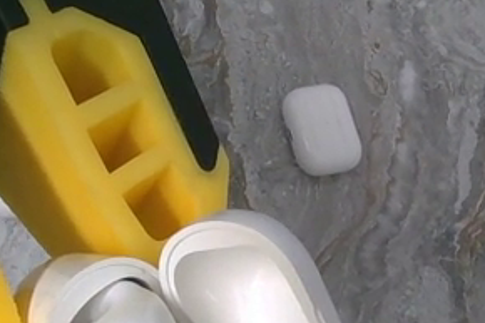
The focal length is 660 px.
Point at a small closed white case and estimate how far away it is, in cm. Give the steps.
Position in the image: (321, 128)
Endpoints: (309, 86), (334, 173)
Apparent size = √((334 − 309)² + (173 − 86)²) = 91 px
Real size ≈ 5.9 cm
Distance from the camera = focal length × real size ÷ apparent size = 660 × 5.9 ÷ 91 = 42.8 cm
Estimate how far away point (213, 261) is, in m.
0.093
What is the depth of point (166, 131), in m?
0.108
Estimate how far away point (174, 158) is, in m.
0.108
